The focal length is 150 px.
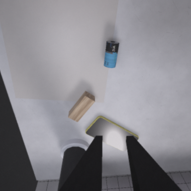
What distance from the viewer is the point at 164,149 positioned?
1.637ft

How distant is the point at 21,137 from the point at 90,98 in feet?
4.358

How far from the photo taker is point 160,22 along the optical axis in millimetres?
295

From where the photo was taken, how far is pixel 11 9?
0.277 metres

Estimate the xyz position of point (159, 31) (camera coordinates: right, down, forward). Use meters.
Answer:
(0.134, -0.132, 0.303)

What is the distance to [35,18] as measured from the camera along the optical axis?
0.285 m

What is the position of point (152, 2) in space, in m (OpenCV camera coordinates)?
(0.106, -0.175, 0.276)

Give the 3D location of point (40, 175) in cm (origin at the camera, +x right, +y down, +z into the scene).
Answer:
(-18.9, 27.8, 53.5)

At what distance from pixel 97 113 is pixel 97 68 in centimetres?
12.8

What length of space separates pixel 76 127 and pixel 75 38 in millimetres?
238

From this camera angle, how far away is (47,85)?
357 millimetres

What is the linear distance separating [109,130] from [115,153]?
121 mm

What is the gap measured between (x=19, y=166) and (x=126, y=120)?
1.665m

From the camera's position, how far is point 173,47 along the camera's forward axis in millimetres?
322

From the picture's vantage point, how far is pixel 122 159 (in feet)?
1.692

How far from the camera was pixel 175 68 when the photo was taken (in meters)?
0.347

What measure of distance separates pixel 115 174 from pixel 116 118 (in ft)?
0.890

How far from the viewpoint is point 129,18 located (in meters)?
0.290
